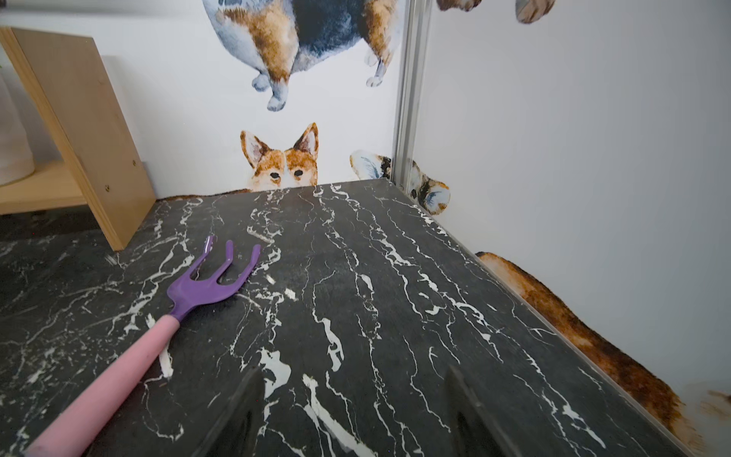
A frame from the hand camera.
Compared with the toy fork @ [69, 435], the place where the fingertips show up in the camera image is higher.
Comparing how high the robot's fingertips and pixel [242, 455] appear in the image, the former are higher.
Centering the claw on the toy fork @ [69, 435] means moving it 17.7 cm left and 8.8 cm down.
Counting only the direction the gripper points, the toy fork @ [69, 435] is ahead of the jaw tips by 2.4 cm.
